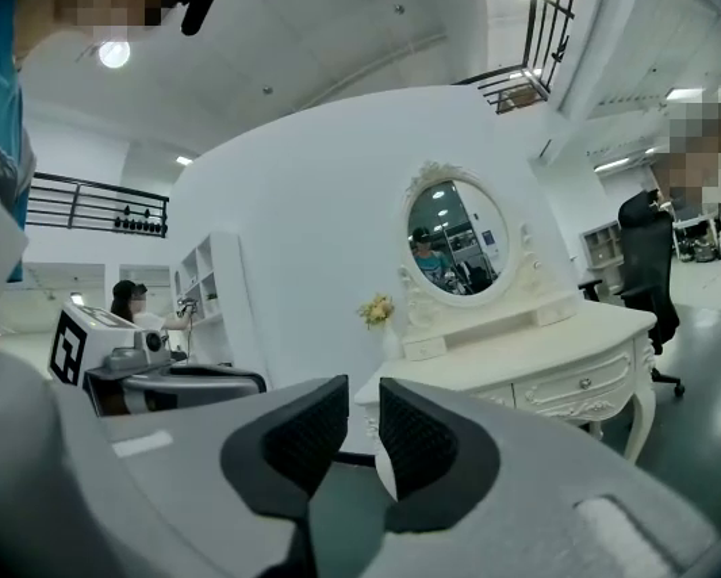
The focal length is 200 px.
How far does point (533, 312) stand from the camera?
651mm

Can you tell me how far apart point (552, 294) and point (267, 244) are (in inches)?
67.32

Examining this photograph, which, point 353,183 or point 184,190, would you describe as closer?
point 353,183

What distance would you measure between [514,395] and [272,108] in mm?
5829

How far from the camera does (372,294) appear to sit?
1.052 m

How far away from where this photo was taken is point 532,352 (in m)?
0.497

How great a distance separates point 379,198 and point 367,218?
127 mm

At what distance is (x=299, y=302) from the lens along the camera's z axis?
4.192 ft

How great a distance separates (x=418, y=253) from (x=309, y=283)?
0.682 meters

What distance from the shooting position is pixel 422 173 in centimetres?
87.1

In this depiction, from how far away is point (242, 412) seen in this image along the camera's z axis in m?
0.062

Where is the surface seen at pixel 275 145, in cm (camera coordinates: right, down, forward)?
(-71.7, -119.8, 141.2)

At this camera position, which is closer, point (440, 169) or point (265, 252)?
point (440, 169)

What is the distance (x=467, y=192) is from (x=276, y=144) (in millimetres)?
1530

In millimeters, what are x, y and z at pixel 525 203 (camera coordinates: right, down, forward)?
(739, -380, 716)

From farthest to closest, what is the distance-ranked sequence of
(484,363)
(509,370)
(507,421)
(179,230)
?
(179,230) → (484,363) → (509,370) → (507,421)

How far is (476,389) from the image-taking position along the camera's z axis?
1.571ft

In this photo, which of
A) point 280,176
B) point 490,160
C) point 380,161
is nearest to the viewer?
point 490,160

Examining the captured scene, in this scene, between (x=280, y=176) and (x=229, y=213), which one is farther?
(x=229, y=213)

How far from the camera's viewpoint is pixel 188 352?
5.562 feet

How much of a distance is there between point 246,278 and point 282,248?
1.482ft

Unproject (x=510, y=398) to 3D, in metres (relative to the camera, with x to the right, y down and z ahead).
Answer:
(0.421, 0.311, 0.453)

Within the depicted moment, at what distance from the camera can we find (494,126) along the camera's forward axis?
2.450ft
